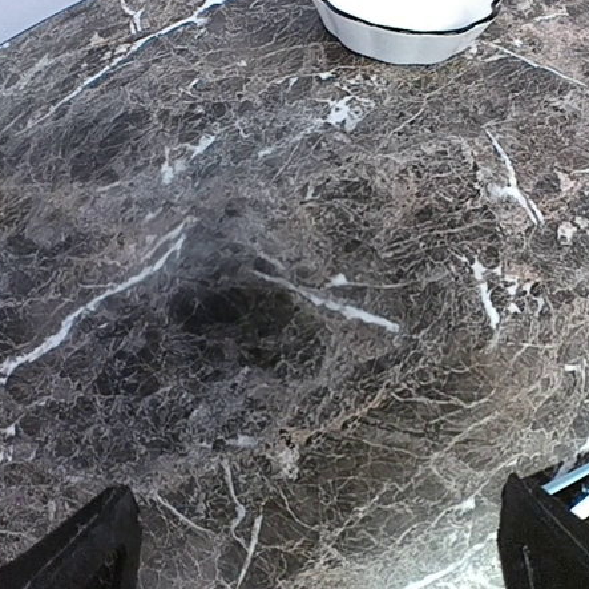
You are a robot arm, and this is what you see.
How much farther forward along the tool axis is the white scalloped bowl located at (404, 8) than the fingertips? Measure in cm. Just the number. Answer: 29.1
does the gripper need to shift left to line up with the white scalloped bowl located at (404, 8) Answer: No
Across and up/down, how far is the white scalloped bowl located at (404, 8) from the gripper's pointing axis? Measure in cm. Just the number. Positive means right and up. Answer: (6.8, 14.7)
